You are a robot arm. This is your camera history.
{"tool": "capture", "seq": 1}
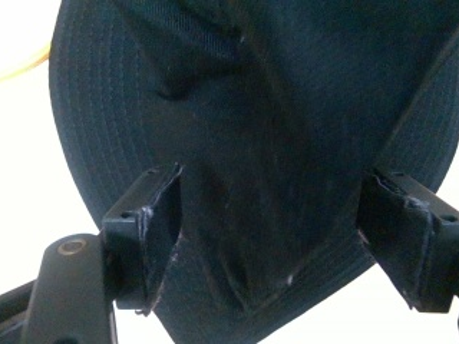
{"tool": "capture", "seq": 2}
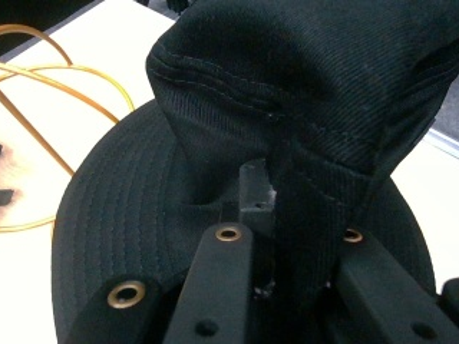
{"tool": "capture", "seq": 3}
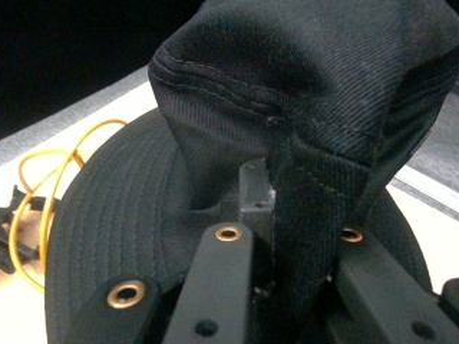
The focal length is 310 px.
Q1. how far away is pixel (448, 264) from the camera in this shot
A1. ~411 millimetres

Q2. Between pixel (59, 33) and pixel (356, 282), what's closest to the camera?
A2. pixel (356, 282)

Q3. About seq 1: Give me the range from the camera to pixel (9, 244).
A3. ~178 millimetres

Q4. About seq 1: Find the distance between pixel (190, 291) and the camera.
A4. ~166 millimetres

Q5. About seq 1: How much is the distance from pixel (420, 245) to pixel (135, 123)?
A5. ~143 millimetres

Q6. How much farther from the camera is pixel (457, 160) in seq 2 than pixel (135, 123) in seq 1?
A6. 268 millimetres

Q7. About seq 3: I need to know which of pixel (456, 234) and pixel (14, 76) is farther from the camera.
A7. pixel (14, 76)

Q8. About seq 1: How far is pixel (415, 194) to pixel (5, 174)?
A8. ~203 millimetres

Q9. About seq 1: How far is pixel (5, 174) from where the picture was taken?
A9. ~180 millimetres

